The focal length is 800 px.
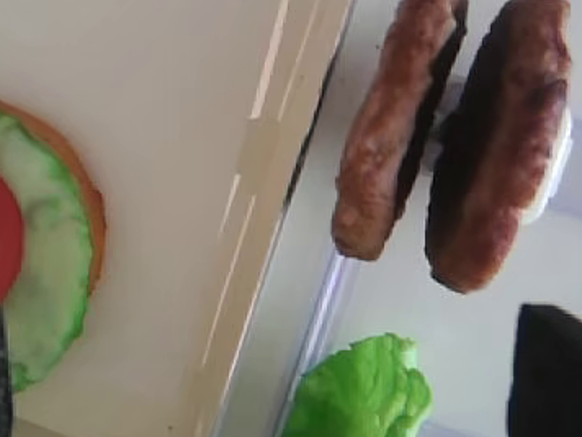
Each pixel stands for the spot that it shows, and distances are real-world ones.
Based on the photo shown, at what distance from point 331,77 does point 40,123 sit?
111mm

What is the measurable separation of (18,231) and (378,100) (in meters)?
0.146

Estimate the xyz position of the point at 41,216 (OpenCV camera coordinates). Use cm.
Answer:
(-9.0, -0.1, 28.5)

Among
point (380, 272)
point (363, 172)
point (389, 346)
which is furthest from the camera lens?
point (380, 272)

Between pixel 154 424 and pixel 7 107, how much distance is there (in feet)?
0.450

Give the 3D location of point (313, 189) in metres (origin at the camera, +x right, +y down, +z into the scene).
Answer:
(0.008, -0.011, 0.303)

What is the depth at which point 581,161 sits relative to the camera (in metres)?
0.294

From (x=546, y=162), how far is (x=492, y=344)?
12.5 centimetres

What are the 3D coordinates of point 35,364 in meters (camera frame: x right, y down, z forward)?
(-0.095, 0.054, 0.295)

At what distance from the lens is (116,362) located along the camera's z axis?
0.318 m

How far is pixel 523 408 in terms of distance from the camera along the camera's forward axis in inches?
4.68

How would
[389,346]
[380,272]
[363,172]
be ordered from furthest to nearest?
[380,272], [389,346], [363,172]

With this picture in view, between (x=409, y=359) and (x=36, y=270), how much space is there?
13.6 cm

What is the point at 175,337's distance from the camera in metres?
0.315

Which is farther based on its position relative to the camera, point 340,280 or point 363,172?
point 340,280

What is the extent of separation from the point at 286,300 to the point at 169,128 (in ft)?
0.264

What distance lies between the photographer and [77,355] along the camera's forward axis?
31.9cm

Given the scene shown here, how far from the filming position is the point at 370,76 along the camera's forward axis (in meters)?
0.295

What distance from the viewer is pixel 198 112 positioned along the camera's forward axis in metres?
0.298

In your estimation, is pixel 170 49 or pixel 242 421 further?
pixel 242 421

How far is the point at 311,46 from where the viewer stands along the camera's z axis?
292 mm

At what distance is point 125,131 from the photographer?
0.301 m
